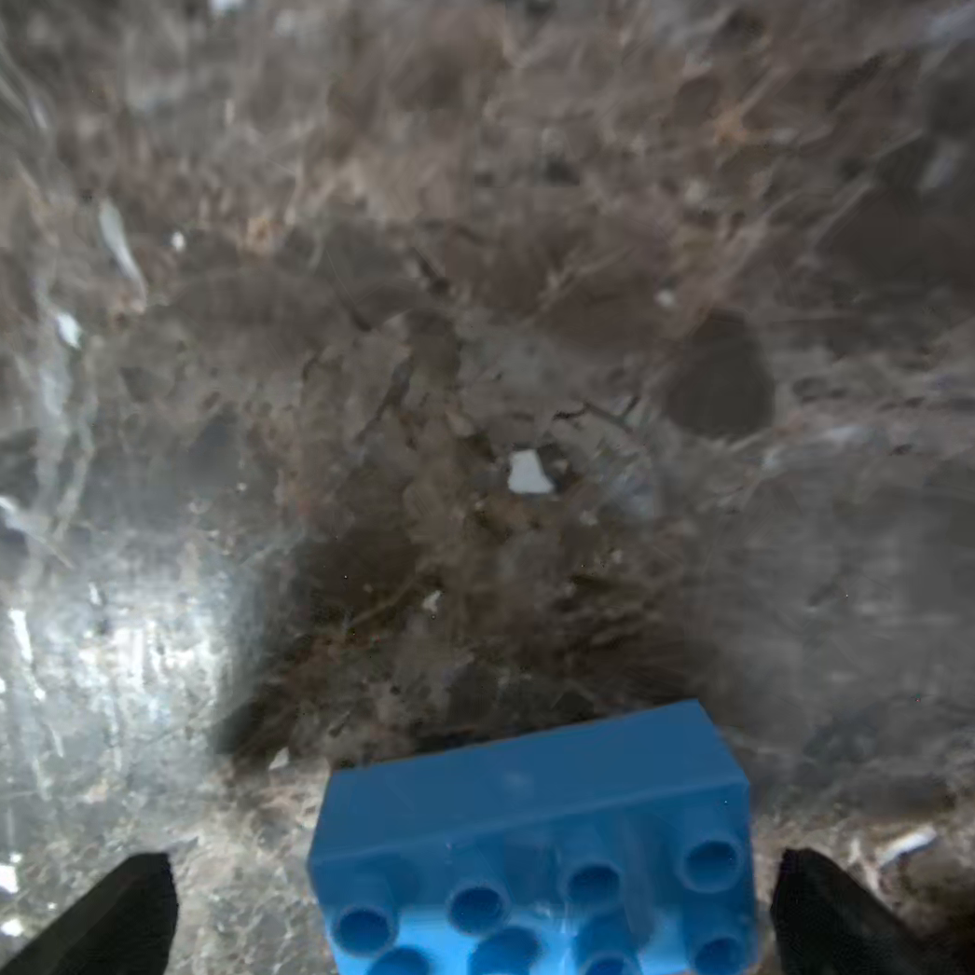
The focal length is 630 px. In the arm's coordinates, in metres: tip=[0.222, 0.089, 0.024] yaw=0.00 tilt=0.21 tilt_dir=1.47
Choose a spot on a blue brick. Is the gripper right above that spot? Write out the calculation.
Blue brick: pixel (533, 867)
Going straight down, the gripper lands at: (468, 881)
Gap right in the picture ≈ 0.009 m
Gap up in the picture ≈ 0.005 m
Picture right, in the arm's axes = (cos(yaw), sin(yaw)) = (cos(0.00), sin(0.00)) = (1.000, 0.000)
Picture up, in the arm's axes = (-sin(yaw), cos(yaw)) = (0.000, 1.000)
Move = gap right × picture right + gap up × picture up = 0.009 × (1.000, 0.000) + 0.005 × (0.000, 1.000) = (0.009, 0.005) m
Target = tip + move = (0.222, 0.089) + (0.009, 0.005) = (0.231, 0.094) m
Distance to move = √(0.009² + 0.005²) = 0.010 m
Lined up (within 0.02 m)? 0.010 < 0.02, so yes
